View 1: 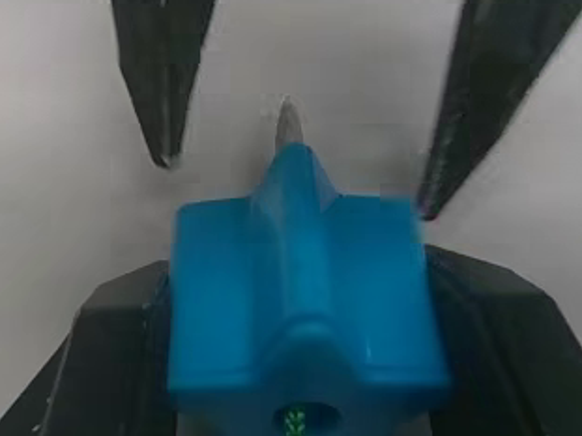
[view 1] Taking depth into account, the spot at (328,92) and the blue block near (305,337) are 8 cm apart.
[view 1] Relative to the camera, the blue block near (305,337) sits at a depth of 7 cm.
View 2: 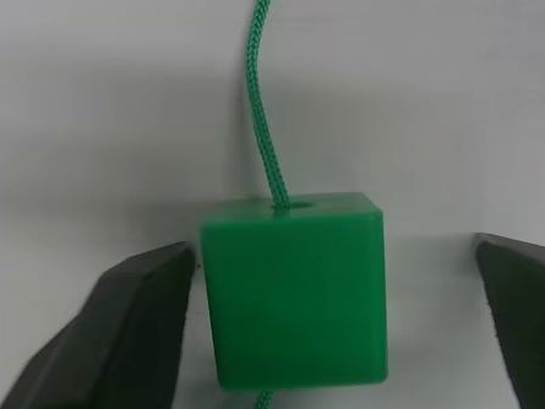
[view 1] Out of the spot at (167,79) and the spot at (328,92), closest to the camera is the spot at (167,79).
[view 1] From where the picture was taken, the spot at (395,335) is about 8 cm away.
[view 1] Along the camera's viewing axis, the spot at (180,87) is 11 cm out.
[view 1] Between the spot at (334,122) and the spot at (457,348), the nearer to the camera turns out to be the spot at (457,348).
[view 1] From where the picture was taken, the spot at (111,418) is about 6 cm away.
